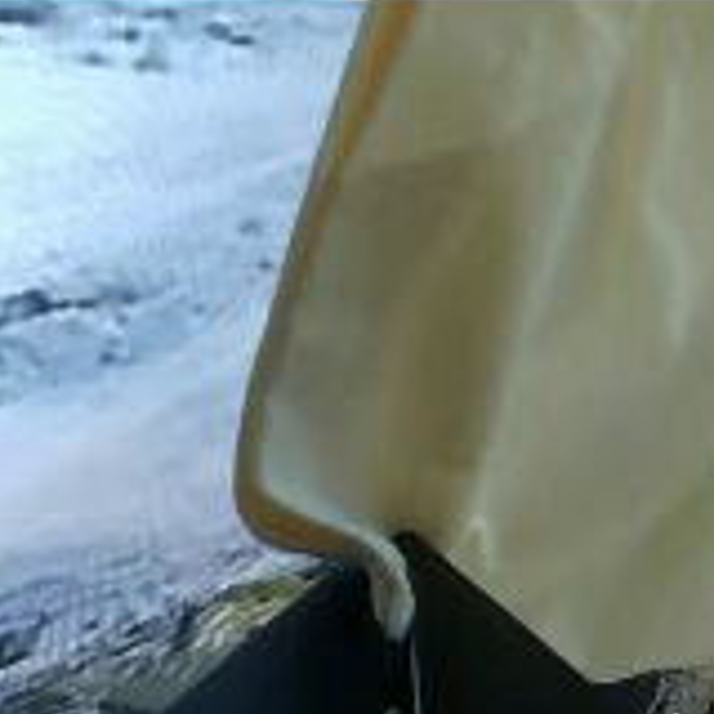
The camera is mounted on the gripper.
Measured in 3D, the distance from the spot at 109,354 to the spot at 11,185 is 0.03m.
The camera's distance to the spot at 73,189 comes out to 0.16m.
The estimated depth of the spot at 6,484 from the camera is 0.17m.
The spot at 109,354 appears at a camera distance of 0.17m.
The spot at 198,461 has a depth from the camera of 0.19m.
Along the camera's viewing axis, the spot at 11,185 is 0.15m out.
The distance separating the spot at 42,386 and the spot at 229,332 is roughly 0.03m.
